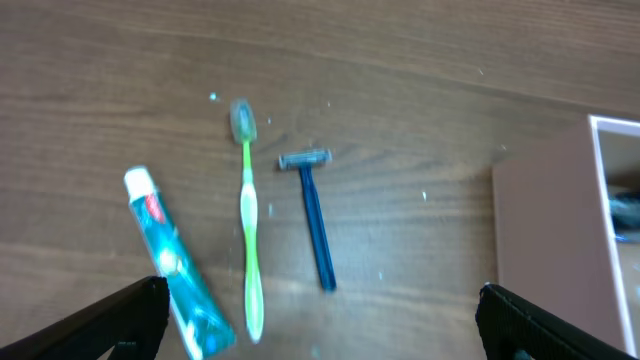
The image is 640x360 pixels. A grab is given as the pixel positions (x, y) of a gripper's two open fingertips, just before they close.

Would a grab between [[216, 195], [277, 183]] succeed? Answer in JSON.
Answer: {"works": true}

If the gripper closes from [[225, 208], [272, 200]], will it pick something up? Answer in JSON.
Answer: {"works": true}

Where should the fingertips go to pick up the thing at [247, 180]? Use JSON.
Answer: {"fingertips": [[228, 218], [271, 214]]}

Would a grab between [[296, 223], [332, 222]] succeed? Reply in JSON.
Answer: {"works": true}

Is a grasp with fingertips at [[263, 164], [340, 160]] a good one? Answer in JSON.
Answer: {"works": true}

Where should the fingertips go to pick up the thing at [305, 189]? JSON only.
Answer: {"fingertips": [[292, 221], [335, 220]]}

